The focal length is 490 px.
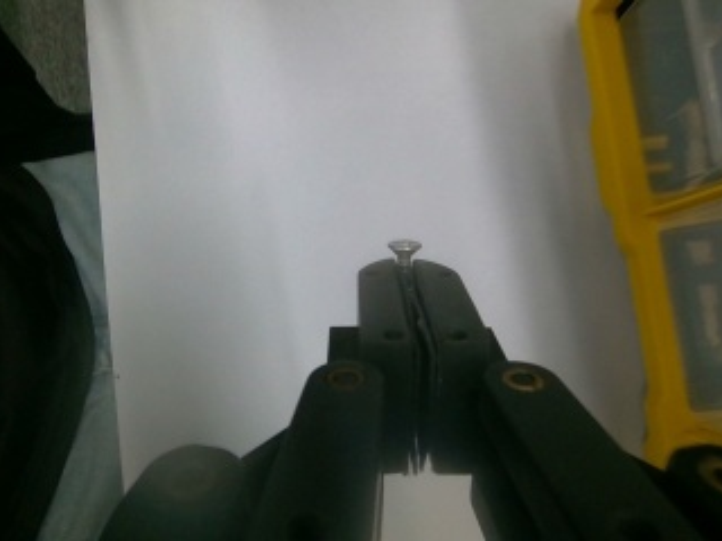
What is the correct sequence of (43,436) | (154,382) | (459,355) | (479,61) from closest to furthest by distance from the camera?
(459,355) → (154,382) → (479,61) → (43,436)

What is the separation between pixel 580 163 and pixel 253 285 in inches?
8.24

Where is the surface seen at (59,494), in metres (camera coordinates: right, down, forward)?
(-0.217, 0.162, 0.350)

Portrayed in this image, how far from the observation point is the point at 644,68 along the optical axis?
0.26 m

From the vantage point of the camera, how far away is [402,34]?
0.30 meters

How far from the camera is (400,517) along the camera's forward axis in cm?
27.5

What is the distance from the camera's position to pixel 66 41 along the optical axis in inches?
39.05

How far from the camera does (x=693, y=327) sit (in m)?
0.26

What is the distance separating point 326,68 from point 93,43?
0.458 feet

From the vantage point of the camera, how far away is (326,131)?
293 millimetres

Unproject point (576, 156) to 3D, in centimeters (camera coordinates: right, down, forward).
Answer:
(13.1, -6.9, 29.7)

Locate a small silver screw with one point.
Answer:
(402, 246)

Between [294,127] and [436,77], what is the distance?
0.09 m

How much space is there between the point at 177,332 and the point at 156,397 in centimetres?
3.8

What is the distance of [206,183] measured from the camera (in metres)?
0.29

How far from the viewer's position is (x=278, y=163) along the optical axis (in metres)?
0.29

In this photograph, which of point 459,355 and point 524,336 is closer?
point 459,355

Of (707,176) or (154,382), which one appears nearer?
(707,176)
